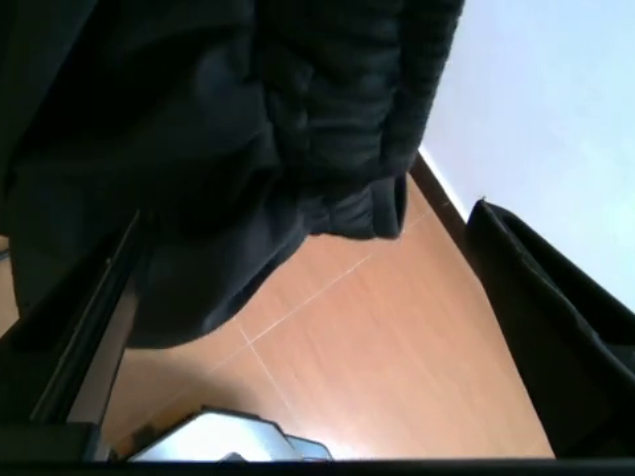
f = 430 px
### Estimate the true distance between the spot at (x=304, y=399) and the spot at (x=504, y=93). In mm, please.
The distance is about 987 mm.

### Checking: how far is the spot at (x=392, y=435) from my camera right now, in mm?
Maybe 1271 mm.

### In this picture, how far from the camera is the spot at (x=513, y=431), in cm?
Roughly 146.0 cm from the viewpoint.

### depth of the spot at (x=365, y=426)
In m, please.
1.244 m from the camera.

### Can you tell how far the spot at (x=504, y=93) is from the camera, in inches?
Maybe 47.2 in.

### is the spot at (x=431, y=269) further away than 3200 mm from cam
no

